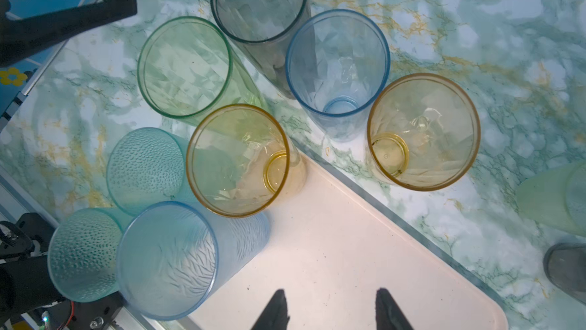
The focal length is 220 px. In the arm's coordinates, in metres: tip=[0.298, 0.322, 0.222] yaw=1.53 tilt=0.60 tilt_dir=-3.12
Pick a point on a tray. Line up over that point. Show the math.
Tray: at (338, 243)
Spot straight below the gripper: (331, 237)
Gap right in the image ≈ 0.008 m
Gap up in the image ≈ -0.008 m
Image right, in the arm's axes = (cos(yaw), sin(yaw)) = (cos(1.53), sin(1.53)) = (0.041, 0.999)
Image up, in the arm's axes = (-sin(yaw), cos(yaw)) = (-0.999, 0.041)
Move = gap right × image right + gap up × image up = 0.008 × (0.041, 0.999) + (-0.008) × (-0.999, 0.041) = (0.008, 0.008) m
Target = tip + move = (0.298, 0.322) + (0.008, 0.008) = (0.306, 0.330) m
Length of the move = √(0.008² + 0.008²) = 0.011 m
Lined up to begin with (within 0.02 m)? 0.011 < 0.02, so yes
